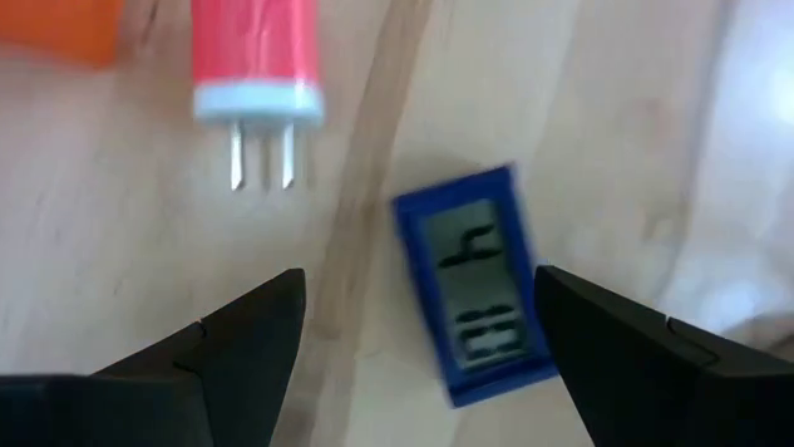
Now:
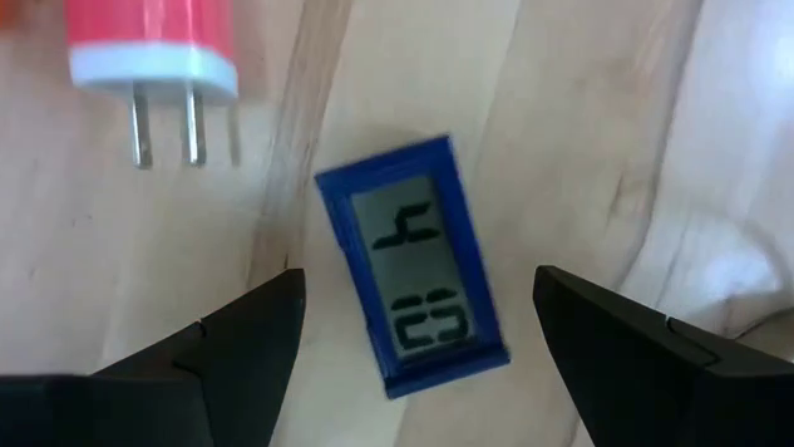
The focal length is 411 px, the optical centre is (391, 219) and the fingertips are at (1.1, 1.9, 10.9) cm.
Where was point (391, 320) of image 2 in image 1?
[456, 333]
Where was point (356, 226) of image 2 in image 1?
[426, 245]
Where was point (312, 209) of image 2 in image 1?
[381, 230]
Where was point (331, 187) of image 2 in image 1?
[406, 209]
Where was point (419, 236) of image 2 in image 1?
[482, 255]
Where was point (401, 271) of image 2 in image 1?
[464, 288]
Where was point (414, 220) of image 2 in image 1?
[478, 240]
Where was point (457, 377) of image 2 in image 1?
[514, 387]
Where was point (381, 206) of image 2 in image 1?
[449, 227]
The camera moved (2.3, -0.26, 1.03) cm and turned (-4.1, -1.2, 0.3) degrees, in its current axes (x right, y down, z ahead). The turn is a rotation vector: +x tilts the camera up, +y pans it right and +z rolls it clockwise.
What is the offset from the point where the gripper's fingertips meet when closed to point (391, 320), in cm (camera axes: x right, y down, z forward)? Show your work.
Match in image 1: (456, 333)
Lens distortion: small
Corrected for the turn = (456, 333) rotated by (4.1, 1.2, -0.3) degrees = (464, 302)
Disparity in x = 464 - 391 = 73 px
Pixels from centre = 464 - 391 = 73 px
Depth = (focal length * move right - pixels from centre * move ahead) / disparity = (411 * 2.3 - 73 * 1.03) / 73 = (945.3 - 75.19) / 73 = 870.11 / 73 = 11.9 cm
Right of the camera = (x - centre x) * depth / focal length = (391 - 391) * 11.9 / 411 = 0.0 cm
Down from the camera = (y - centre y) * depth / focal length = (320 - 219) * 11.9 / 411 = 2.9 cm
From the fingertips = (right, down, depth) - fingertips = (0.0, 2.9, 11.9) - (1.1, 1.9, 10.9) = (-1.1, 1.0, 1.0) cm
Would the fingertips close on that exact spot? maybe
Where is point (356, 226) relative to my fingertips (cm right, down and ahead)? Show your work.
Match in image 1: (426, 245)
Lens distortion: small
Corrected for the turn = (426, 245) rotated by (4.1, 1.2, -0.3) degrees = (435, 215)
Disparity in x = 435 - 356 = 79 px
Pixels from centre = 435 - 391 = 44 px
Depth = (focal length * move right - pixels from centre * move ahead) / disparity = (411 * 2.3 - 44 * 1.03) / 79 = (945.3 - 45.32) / 79 = 899.98 / 79 = 11.4 cm
Right of the camera = (x - centre x) * depth / focal length = (356 - 391) * 11.4 / 411 = -1.0 cm
Down from the camera = (y - centre y) * depth / focal length = (226 - 219) * 11.4 / 411 = 0.2 cm
From the fingertips = (right, down, depth) - fingertips = (-1.0, 0.2, 11.4) - (1.1, 1.9, 10.9) = (-2.1, -1.7, 0.5) cm
Would the fingertips close on that exact spot? maybe
